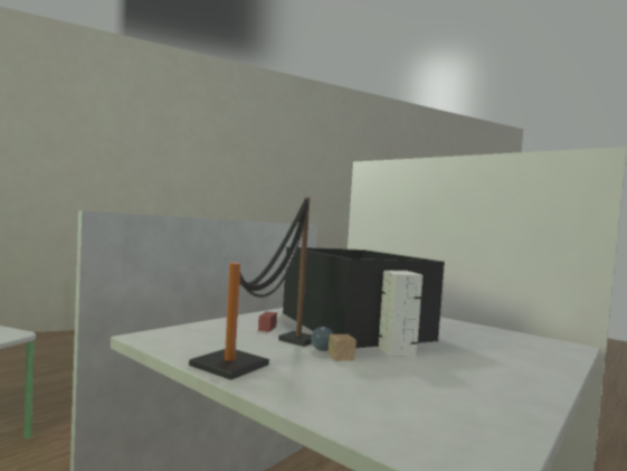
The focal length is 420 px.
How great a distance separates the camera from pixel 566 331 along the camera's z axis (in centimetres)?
125.8

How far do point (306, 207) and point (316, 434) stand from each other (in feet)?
1.846

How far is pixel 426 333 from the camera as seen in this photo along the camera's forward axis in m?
1.110

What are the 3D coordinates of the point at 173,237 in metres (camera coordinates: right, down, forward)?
(-0.432, 0.008, 1.280)

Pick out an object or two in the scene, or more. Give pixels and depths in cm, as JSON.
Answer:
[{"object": "block", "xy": [341, 347], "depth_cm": 91.0}, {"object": "box", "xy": [400, 313], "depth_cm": 96.6}, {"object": "ball", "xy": [321, 338], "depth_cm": 95.0}]

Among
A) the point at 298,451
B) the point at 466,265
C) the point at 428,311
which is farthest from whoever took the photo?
the point at 298,451

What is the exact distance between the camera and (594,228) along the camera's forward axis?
1.222 m

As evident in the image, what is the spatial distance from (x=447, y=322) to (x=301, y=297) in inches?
23.71

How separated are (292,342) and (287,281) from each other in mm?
337

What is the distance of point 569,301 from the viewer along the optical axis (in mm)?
1255

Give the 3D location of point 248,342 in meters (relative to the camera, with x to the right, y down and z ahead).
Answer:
(-0.158, 0.262, 1.004)

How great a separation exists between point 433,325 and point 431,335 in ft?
0.090

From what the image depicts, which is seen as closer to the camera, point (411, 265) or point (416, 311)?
point (416, 311)

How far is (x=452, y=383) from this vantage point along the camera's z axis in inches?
32.29

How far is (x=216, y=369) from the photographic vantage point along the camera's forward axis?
30.60 inches

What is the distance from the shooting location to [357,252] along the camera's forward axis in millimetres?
1460

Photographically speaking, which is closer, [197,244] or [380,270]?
[380,270]

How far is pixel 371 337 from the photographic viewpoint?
1033 mm
